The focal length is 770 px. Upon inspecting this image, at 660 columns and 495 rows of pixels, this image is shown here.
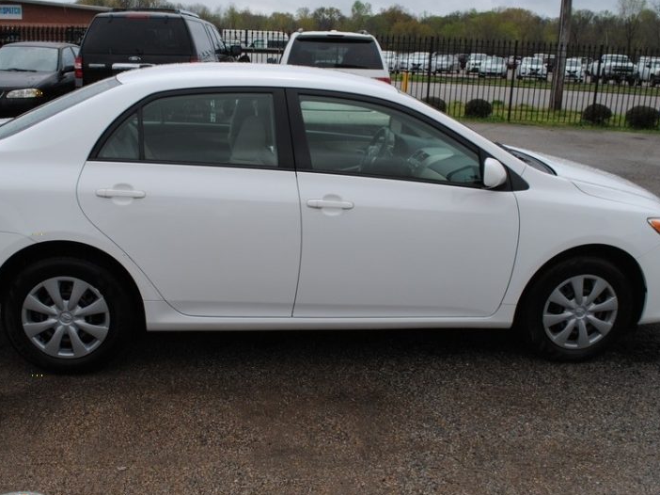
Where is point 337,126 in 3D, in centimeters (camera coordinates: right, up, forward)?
(4, 66, 421)

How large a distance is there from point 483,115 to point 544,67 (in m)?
17.9

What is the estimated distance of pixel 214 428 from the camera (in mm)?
3716

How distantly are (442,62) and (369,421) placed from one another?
4295 cm

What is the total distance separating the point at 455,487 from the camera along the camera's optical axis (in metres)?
3.34

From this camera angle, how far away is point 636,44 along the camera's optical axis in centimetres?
5638

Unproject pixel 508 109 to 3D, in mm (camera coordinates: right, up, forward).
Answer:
(4758, 3687, 20762)

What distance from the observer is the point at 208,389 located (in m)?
4.11

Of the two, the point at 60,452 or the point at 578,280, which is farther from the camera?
the point at 578,280

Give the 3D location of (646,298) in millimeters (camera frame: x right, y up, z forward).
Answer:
(1824, -295, 4523)

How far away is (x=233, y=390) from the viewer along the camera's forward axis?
4114 mm

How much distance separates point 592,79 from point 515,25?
154ft

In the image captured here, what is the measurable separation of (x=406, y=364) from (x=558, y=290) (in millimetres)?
963

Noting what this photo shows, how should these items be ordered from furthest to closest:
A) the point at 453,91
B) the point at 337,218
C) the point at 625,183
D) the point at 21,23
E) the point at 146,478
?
the point at 21,23
the point at 453,91
the point at 625,183
the point at 337,218
the point at 146,478

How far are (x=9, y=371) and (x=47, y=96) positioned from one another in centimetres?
1053

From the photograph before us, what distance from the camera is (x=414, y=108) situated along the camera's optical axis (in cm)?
427

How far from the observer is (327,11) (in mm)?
66122

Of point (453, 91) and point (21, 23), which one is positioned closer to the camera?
point (453, 91)

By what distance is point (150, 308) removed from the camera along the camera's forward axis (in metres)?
4.07

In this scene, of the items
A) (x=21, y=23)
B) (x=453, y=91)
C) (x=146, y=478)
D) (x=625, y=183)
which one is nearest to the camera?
(x=146, y=478)

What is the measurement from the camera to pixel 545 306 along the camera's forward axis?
14.5 ft

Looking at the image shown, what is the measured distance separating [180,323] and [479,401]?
1.66 meters

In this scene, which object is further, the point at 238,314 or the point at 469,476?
the point at 238,314
